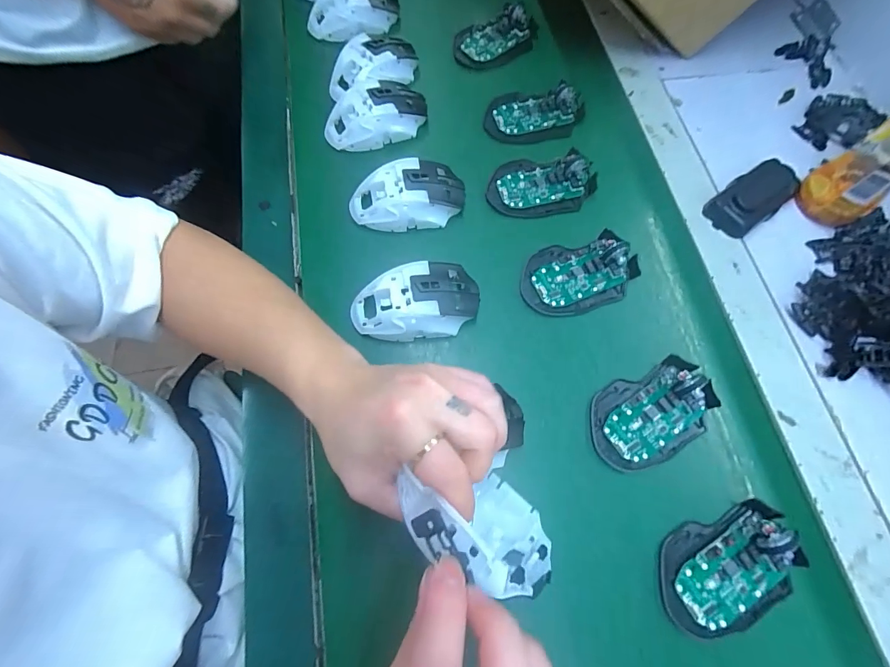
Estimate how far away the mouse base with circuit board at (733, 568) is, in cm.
30.7
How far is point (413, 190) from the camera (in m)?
0.401
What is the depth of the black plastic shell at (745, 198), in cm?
43.3
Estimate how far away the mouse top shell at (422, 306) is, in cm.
37.5
